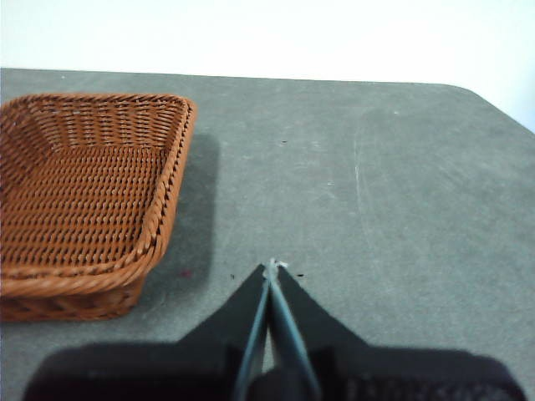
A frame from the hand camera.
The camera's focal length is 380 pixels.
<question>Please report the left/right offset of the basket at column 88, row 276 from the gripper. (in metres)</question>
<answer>left 0.103</answer>
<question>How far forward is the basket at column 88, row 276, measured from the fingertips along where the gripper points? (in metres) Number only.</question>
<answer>0.075</answer>
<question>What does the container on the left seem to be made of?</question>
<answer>It seems to be made of woven brown wicker or a wicker-like material.</answer>
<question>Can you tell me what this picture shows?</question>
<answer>An empty brown woven basket sits on the left of a grey surface, with dark, blurry gripper fingers reaching in from the bottom edge and a pale background behind.</answer>
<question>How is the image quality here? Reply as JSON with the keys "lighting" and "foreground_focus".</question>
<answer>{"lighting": "bright and fairly even, with a soft shadow", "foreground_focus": "blurry"}</answer>
